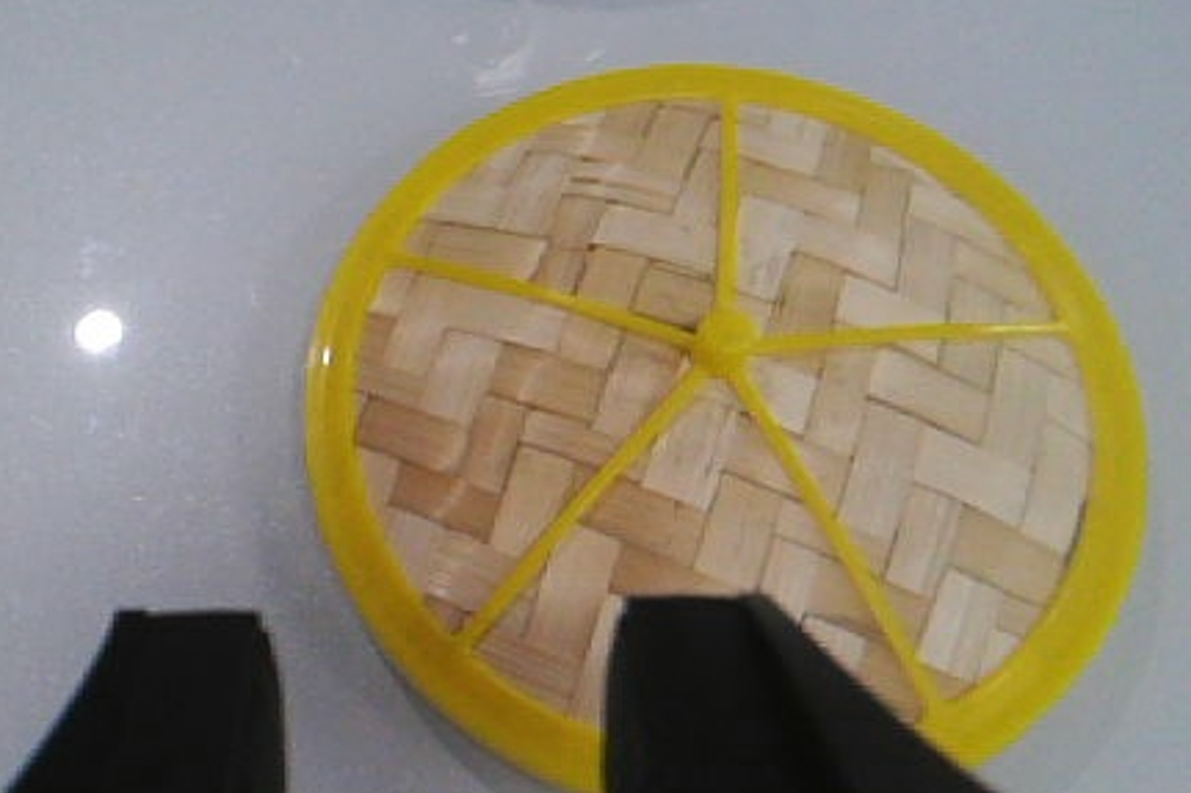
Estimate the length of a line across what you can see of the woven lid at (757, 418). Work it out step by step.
Actual size ≈ 21.8 cm
Edges: (310, 460), (1130, 384)
Apparent size = √((1130 - 310)² + (460 - 384)²) = 824 px
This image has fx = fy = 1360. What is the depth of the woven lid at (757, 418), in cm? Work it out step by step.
Depth = focal length · actual size / apparent size = 1360 · 21.8 / 824 = 36.0 cm
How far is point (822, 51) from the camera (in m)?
0.44
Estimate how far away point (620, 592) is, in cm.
33.1
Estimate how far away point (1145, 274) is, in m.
0.40
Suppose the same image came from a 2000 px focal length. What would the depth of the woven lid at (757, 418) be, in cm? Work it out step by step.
Depth = focal length · actual size / apparent size = 2000 · 21.8 / 824 = 52.9 cm
